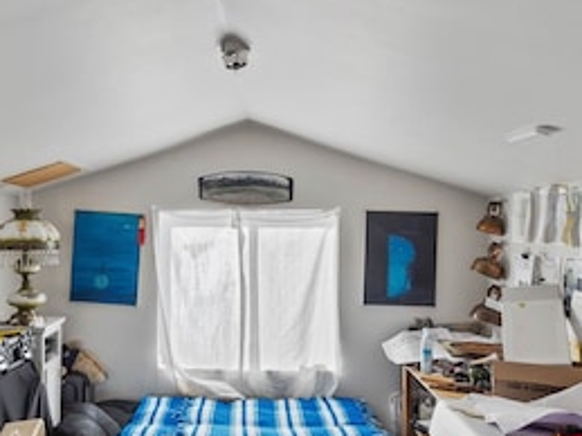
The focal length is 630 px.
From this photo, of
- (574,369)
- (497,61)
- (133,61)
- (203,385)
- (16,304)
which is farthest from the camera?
(203,385)

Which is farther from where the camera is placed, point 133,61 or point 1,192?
point 1,192

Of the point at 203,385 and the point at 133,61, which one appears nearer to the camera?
the point at 133,61

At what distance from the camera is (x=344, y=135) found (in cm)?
369

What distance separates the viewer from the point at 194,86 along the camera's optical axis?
292cm

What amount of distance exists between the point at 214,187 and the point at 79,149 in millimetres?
993

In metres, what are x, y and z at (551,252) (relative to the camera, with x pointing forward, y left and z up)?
(3.25, -1.29, -0.18)

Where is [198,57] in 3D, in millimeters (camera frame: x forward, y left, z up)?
(2540, 384, 652)

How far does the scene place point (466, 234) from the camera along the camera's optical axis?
4261 millimetres

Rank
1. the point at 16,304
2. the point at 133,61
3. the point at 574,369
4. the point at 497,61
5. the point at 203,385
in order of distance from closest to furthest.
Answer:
the point at 497,61
the point at 133,61
the point at 574,369
the point at 16,304
the point at 203,385

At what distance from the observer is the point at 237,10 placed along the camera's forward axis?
6.86 ft

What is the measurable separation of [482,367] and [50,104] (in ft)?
7.84

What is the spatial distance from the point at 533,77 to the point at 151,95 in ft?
5.34

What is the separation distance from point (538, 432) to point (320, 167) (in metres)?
2.31

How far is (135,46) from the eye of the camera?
7.10 feet

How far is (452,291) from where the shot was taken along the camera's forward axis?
425 cm

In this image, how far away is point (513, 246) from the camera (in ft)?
12.5

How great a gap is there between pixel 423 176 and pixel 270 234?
3.54 ft

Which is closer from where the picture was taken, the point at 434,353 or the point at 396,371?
the point at 434,353

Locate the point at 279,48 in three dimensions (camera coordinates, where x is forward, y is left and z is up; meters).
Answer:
(2.39, 0.05, 0.64)

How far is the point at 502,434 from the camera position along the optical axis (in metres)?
2.35

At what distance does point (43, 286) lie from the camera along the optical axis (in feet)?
13.6

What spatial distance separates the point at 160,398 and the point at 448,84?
275cm
